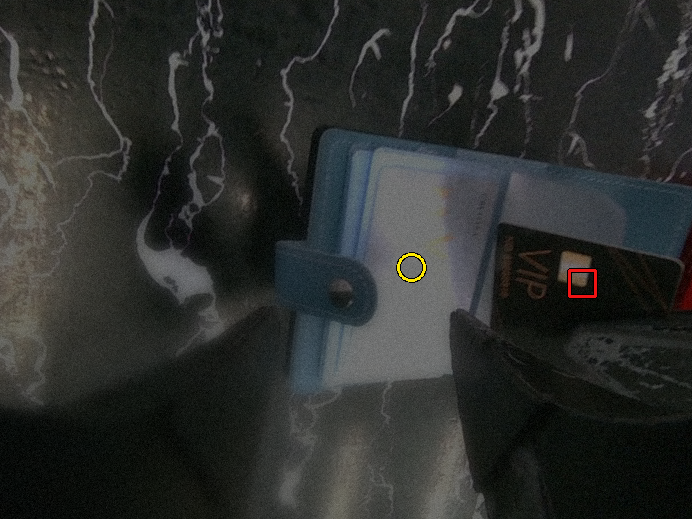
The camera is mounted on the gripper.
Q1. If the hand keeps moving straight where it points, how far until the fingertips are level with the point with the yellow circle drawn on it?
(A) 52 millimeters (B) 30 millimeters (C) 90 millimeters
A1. B

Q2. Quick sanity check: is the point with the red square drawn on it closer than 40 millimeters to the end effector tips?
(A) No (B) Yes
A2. A

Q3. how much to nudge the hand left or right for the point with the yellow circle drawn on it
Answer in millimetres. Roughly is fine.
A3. 19 millimeters right

